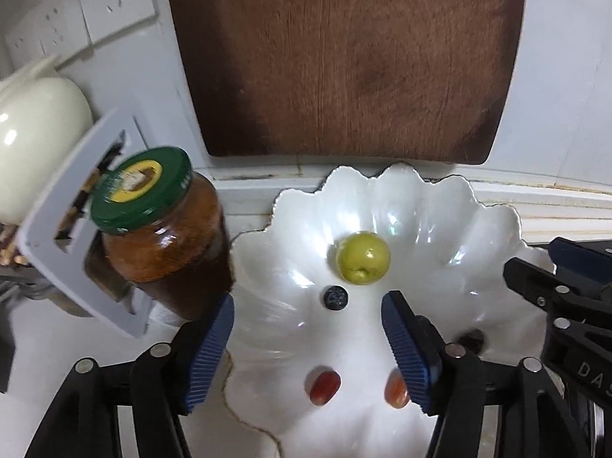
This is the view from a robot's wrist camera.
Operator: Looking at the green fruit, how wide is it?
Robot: around 4.6 centimetres
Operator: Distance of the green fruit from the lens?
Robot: around 22.8 centimetres
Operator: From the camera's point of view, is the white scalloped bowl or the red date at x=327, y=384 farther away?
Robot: the white scalloped bowl
